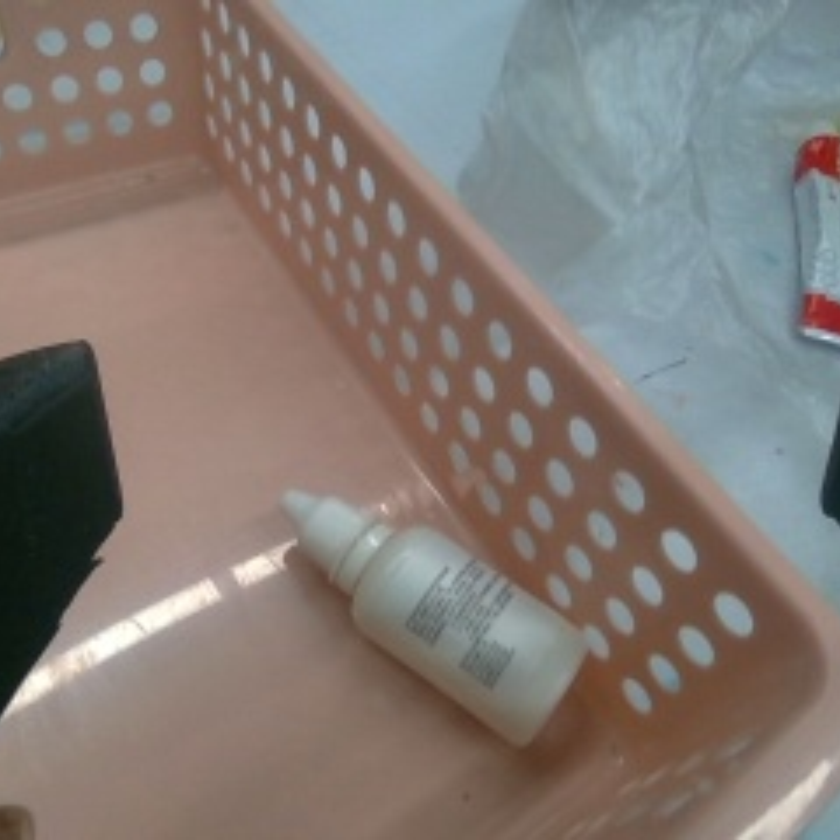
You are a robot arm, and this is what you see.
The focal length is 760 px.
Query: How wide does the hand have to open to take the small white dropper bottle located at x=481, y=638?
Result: About 1.2 inches, judging by the image.
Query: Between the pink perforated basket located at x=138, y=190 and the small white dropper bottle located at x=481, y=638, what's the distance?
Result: It's about 8.3 inches.
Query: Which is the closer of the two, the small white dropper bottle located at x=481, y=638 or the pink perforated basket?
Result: The small white dropper bottle is nearer the lens.
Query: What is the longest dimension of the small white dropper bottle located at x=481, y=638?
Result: Roughly 3.3 inches at its longest.
